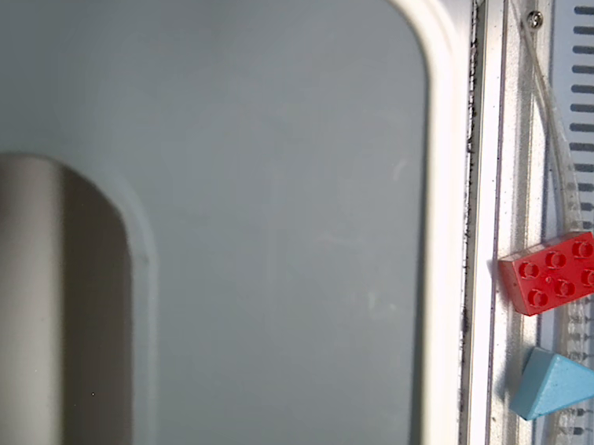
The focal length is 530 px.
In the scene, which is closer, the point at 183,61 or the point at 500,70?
the point at 183,61

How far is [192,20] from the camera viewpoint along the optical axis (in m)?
0.077

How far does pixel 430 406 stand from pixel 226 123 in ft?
0.159

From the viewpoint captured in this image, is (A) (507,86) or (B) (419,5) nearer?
(B) (419,5)

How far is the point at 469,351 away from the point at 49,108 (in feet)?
0.982

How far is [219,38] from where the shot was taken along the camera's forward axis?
0.077 meters

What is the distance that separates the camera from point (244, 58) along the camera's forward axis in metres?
0.077

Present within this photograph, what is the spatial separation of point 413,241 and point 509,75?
0.288 meters

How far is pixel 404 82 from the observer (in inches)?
3.10

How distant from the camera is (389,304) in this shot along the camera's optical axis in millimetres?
78

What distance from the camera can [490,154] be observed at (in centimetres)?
32.8

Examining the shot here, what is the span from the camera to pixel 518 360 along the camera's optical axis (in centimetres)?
32.1

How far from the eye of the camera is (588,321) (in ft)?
1.063

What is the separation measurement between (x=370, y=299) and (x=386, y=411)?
0.016 m

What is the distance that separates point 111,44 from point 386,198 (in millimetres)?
44

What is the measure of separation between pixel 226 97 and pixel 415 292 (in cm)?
3.8

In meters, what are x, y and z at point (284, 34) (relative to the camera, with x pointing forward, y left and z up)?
(0.077, 0.002, 0.025)

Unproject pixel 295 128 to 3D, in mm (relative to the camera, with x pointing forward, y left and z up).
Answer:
(77, 0, 12)

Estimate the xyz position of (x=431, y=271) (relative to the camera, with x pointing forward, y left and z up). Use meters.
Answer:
(0.078, -0.020, -0.007)

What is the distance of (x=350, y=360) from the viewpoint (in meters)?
0.077
